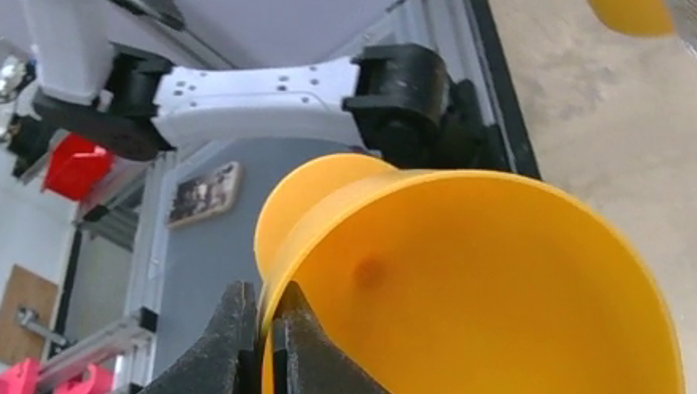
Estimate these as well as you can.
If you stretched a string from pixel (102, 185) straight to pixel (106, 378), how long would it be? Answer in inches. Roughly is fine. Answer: I get 21 inches.
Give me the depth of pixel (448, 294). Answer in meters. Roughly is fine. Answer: Its depth is about 0.17 meters.
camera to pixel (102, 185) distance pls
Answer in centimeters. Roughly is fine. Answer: It's roughly 134 centimeters from the lens.
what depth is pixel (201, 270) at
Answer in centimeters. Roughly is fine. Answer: Its depth is about 88 centimeters.
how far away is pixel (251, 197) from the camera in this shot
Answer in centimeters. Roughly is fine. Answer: Around 89 centimeters.
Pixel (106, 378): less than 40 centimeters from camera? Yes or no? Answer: No.
